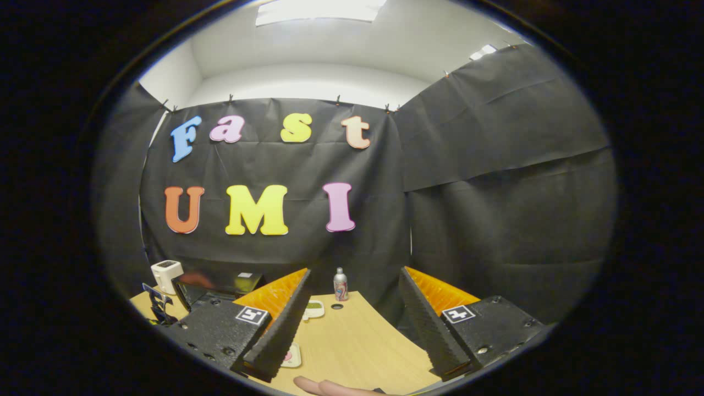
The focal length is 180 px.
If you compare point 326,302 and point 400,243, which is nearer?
point 326,302

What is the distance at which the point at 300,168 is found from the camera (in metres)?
0.97

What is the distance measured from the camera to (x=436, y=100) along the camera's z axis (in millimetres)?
831

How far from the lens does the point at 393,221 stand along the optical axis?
3.361ft

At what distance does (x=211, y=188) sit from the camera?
2.463 feet

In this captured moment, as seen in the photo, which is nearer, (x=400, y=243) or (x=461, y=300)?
(x=461, y=300)

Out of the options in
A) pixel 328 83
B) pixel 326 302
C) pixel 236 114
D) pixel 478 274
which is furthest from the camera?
pixel 328 83

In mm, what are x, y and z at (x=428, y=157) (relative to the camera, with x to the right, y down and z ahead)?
(435, -282, 914)

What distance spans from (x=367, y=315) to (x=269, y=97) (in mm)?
1680

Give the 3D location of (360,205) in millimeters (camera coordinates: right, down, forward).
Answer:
(46, 32, 1011)

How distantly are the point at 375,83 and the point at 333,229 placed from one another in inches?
90.20

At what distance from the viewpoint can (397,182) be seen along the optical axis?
109.4 cm

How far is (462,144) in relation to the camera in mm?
686

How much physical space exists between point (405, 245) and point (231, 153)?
4.060ft

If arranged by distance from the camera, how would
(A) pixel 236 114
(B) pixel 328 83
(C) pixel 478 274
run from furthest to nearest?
(B) pixel 328 83, (A) pixel 236 114, (C) pixel 478 274

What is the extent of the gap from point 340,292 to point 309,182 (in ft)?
2.17

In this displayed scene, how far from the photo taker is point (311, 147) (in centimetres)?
102.5

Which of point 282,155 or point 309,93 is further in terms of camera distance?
point 309,93

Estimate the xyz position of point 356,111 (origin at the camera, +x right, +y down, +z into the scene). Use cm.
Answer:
(2.9, -79.9, 122.3)

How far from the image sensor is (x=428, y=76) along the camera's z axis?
80.64 inches

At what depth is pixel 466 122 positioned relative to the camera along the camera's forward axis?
0.65 meters

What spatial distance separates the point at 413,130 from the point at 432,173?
401mm

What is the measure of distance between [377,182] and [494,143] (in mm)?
724
